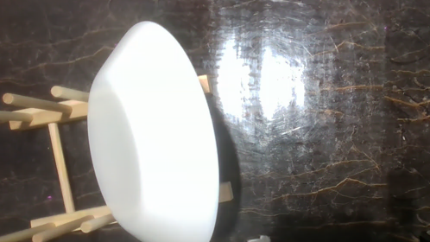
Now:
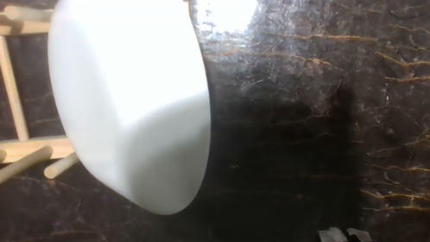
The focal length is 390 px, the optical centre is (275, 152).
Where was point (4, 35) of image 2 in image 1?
[56, 122]
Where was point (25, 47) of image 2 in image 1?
[73, 130]
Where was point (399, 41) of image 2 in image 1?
[404, 84]
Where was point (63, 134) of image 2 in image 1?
[104, 204]
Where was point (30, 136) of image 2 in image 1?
[76, 209]
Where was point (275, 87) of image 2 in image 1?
[292, 140]
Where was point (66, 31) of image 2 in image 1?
[99, 101]
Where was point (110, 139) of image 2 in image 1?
[134, 185]
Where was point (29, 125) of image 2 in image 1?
[75, 199]
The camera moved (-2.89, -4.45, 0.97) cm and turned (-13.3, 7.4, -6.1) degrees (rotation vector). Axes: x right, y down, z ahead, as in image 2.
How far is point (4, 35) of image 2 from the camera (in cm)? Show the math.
Same point in image 1: (56, 122)
Lens distortion: small
Without the rotation = (56, 122) rotated by (13.3, -7.4, 6.1) degrees = (-21, -10)
Shift in y = -10 - 35 = -45 px
Pixels from centre = -10 - 152 = -162 px
Depth = (focal length × move down - pixels from centre × move ahead) / shift = (390 × (-4.45) - (-162) × 0.97) / (-45) = (-1735.5 - (-157.14)) / (-45) = -1578.36 / (-45) = 35.1 cm
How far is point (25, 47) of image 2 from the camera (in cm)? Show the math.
Same point in image 1: (73, 130)
Lens distortion: small
Without the rotation = (73, 130) rotated by (13.3, -7.4, 6.1) degrees = (1, 3)
Shift in y = 3 - 47 = -44 px
Pixels from centre = 3 - 152 = -149 px
Depth = (focal length × move down - pixels from centre × move ahead) / shift = (390 × (-4.45) - (-149) × 0.97) / (-44) = (-1735.5 - (-144.53)) / (-44) = -1590.97 / (-44) = 36.2 cm
